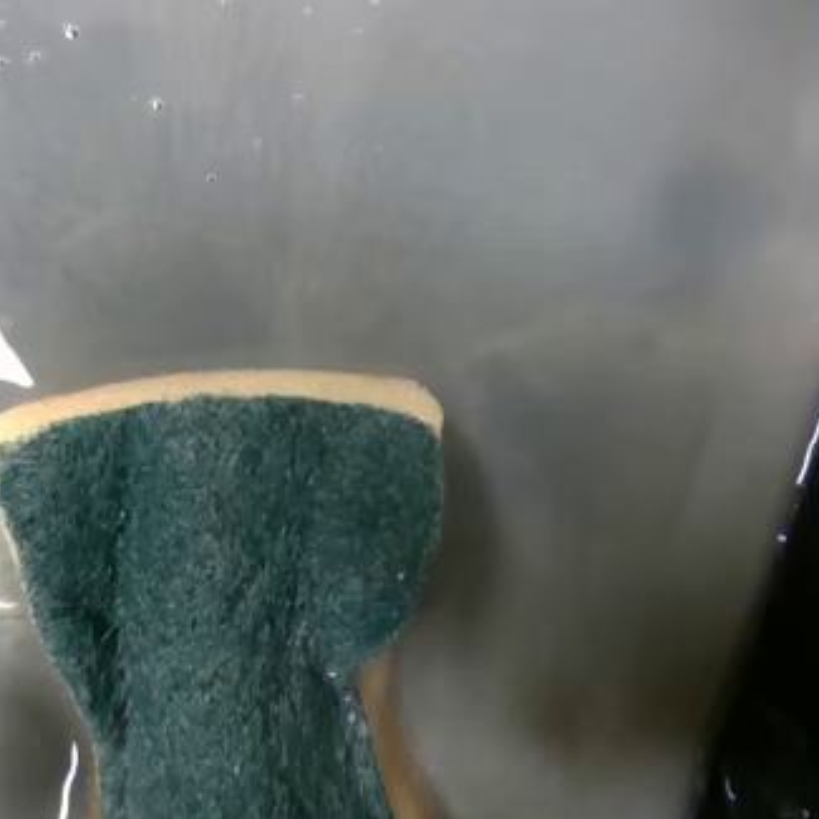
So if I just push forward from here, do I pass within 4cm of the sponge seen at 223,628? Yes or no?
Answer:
yes
